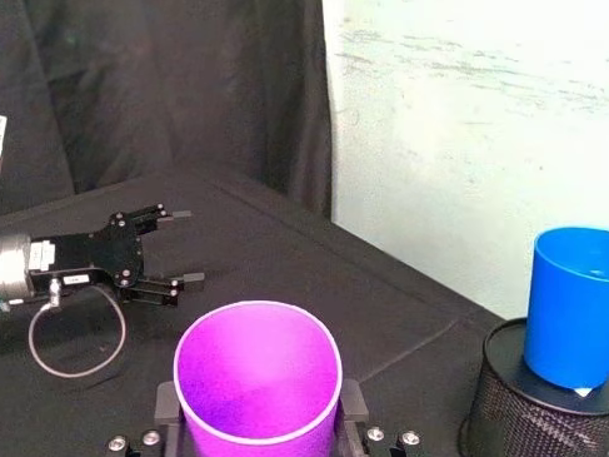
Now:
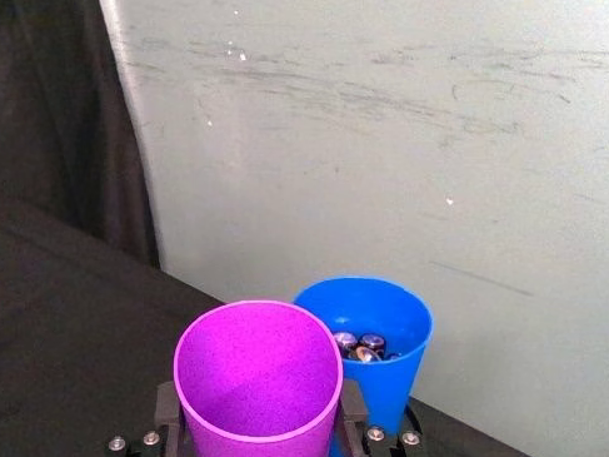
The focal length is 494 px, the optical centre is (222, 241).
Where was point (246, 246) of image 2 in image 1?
[424, 235]
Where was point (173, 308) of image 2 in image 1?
[367, 266]
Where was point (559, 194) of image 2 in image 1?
out of view
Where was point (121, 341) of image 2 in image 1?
[323, 284]
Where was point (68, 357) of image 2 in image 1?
[278, 288]
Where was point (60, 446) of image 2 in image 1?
hidden
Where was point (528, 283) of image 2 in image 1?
out of view
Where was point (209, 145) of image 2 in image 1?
[404, 135]
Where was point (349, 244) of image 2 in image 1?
hidden
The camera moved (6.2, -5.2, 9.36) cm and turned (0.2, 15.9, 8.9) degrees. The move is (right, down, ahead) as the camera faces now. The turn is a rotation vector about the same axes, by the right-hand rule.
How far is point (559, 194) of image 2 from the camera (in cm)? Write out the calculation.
In image 1: out of view, so can't triangulate
Estimated depth ≈ 48.6 cm
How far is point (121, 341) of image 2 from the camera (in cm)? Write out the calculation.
In image 1: (323, 284)
Lens distortion: small
With the camera's turn undone = (323, 284) rotated by (-0.2, -15.9, -8.9) degrees = (190, 280)
Shift in x = 190 - 121 = 69 px
Pixels from centre = 190 - 222 = -32 px
Depth = (focal length × move right - pixels from centre × move ahead) / shift = (494 × 6.2 - (-32) × 9.36) / 69 = (3062.8 - (-299.52)) / 69 = 3362.32 / 69 = 48.7 cm
